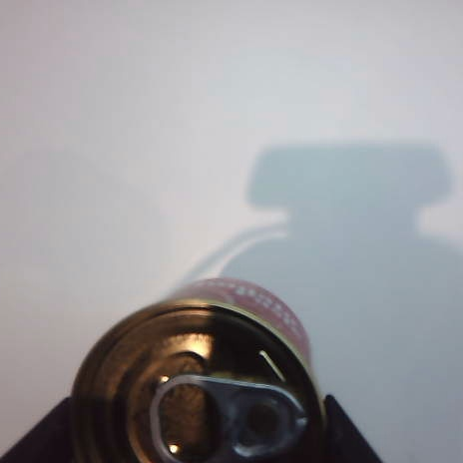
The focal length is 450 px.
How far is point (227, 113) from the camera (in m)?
0.204
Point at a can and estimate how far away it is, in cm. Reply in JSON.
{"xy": [196, 388], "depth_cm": 9.3}
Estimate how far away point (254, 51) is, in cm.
20.2
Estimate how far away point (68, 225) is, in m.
0.215
